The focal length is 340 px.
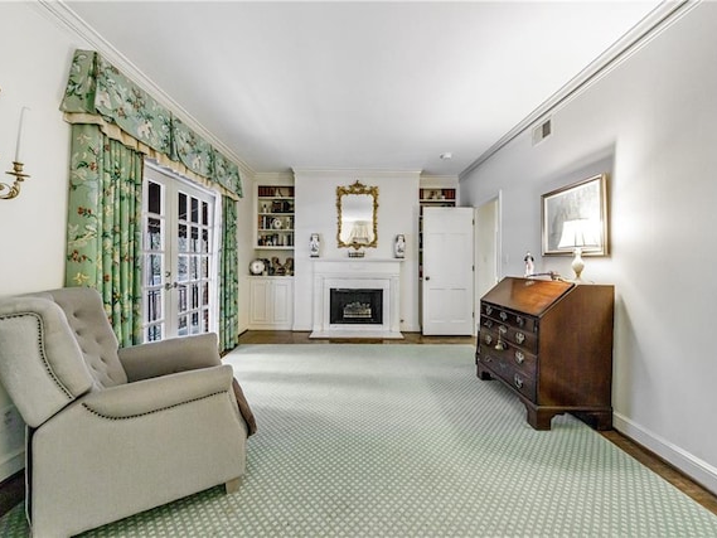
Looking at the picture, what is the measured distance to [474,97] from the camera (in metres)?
2.96

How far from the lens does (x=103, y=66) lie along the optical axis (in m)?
2.14

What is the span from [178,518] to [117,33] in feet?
8.93

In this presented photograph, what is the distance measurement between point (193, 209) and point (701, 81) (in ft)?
13.6

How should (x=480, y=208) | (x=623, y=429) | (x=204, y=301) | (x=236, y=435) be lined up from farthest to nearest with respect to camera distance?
(x=480, y=208) → (x=204, y=301) → (x=623, y=429) → (x=236, y=435)

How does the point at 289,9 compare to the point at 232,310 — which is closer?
the point at 289,9

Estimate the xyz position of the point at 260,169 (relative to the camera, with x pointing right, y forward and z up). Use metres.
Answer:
(-1.58, 5.51, 1.59)

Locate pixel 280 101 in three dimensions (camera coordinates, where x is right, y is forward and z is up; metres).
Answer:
(-0.69, 3.04, 1.48)

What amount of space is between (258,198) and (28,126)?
408 cm

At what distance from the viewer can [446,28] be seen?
6.79 ft

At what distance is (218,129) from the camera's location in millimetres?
3718

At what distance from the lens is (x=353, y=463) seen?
192 centimetres

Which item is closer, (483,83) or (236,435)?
(236,435)

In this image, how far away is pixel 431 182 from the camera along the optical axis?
5.84m

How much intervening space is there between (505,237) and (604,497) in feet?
9.47

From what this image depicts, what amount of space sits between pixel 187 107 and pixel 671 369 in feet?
13.4

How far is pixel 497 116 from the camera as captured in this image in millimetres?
3368

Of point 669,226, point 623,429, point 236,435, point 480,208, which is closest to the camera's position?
point 236,435

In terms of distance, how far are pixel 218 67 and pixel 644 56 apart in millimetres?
2788

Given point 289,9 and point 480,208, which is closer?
point 289,9

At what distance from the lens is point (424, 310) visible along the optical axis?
5.33 metres

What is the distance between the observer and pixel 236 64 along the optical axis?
2463 mm

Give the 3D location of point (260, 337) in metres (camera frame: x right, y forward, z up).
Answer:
(-1.46, 5.11, -1.01)
